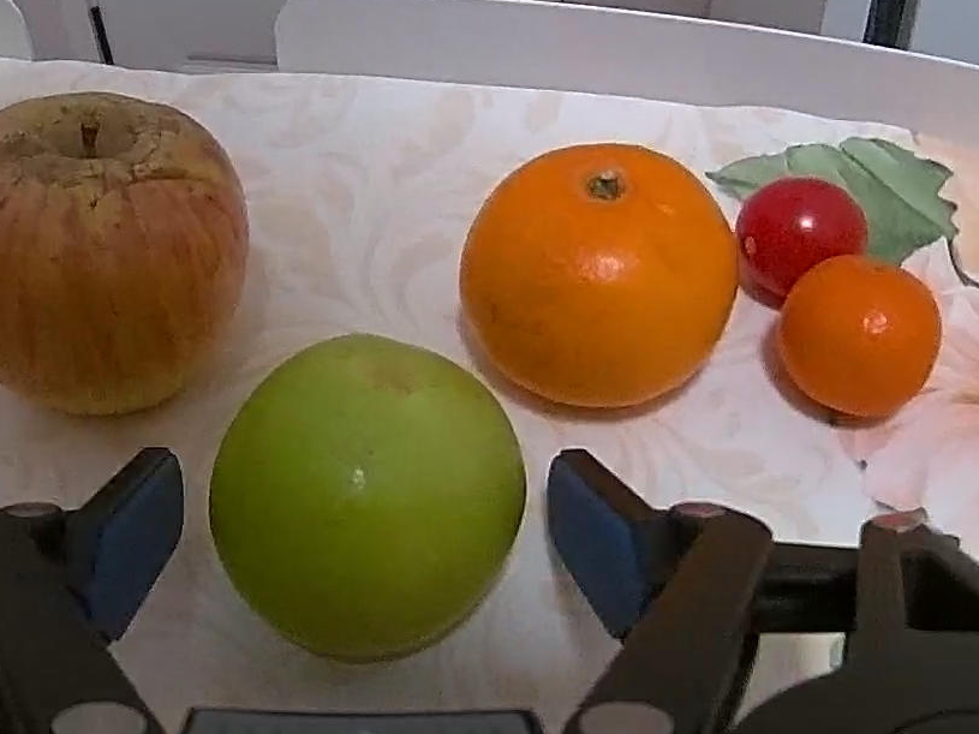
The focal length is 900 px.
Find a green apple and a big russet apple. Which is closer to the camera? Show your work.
Green apple: pixel (366, 496), depth ≈ 11.4 cm
Big russet apple: pixel (84, 249), depth ≈ 15.9 cm
Compare the depths: 11.4 < 15.9
Closer to the camera: green apple
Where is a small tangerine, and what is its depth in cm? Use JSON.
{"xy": [857, 334], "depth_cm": 16.4}
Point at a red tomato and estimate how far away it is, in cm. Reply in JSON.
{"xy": [795, 228], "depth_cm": 19.2}
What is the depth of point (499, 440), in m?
0.125
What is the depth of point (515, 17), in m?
0.253
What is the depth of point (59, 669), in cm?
6.4
